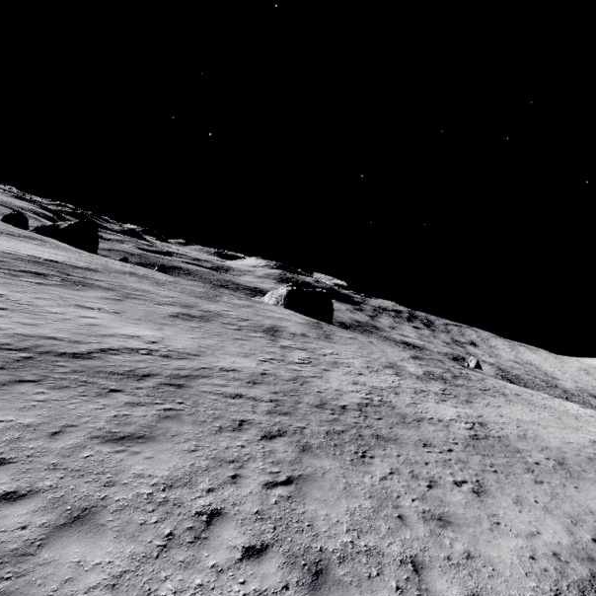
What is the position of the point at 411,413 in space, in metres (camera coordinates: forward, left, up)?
(16.38, -5.93, -6.05)

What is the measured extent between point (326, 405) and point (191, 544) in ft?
30.3

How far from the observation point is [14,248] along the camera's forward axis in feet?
111

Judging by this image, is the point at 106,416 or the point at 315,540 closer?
the point at 315,540

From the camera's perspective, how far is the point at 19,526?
4914 mm

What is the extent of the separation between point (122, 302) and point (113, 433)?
18385mm

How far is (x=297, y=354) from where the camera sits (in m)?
23.1

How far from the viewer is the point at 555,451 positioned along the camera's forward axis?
16468 mm

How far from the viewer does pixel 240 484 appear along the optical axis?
725cm

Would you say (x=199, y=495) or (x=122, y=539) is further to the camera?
(x=199, y=495)

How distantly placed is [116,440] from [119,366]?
507 cm

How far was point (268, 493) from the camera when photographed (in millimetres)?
7212

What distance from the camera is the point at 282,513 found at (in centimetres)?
672

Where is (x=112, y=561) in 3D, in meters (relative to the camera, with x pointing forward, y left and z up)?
(4.77, 2.71, -3.89)

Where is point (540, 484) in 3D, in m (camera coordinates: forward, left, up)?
(12.05, -9.30, -7.15)

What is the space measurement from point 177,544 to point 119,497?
58.3 inches

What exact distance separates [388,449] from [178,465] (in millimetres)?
7359

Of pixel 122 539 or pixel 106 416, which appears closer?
pixel 122 539

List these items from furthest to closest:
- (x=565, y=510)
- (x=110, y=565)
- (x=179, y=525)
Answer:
(x=565, y=510), (x=179, y=525), (x=110, y=565)

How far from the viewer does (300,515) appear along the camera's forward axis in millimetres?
6807

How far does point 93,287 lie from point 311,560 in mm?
26855

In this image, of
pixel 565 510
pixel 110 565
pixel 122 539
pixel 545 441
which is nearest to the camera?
pixel 110 565

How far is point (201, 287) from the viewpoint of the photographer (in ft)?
156
